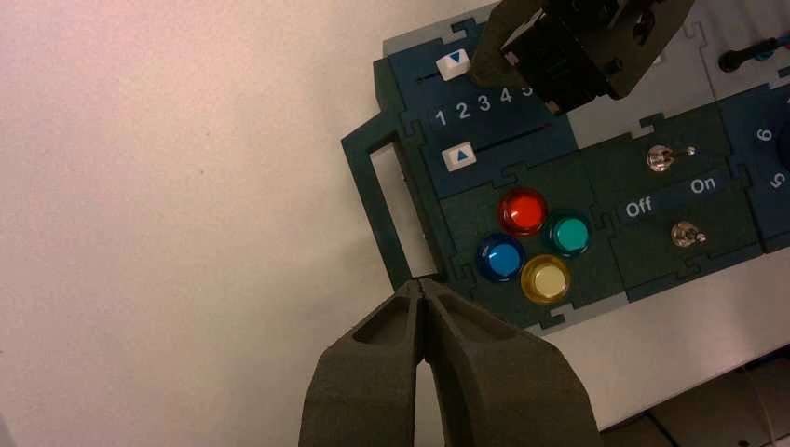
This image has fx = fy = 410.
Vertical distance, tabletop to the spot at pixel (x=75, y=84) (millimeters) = 0
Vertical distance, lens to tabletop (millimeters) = 351
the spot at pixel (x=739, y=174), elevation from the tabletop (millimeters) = 85
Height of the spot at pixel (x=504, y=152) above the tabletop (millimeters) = 86
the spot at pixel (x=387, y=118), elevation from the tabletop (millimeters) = 86
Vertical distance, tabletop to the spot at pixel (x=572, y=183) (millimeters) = 86
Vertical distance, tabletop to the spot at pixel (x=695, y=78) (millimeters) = 85
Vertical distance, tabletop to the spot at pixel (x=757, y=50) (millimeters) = 96
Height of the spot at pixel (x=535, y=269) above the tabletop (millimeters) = 92
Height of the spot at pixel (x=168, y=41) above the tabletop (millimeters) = 0
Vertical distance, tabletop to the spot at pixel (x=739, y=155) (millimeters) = 85
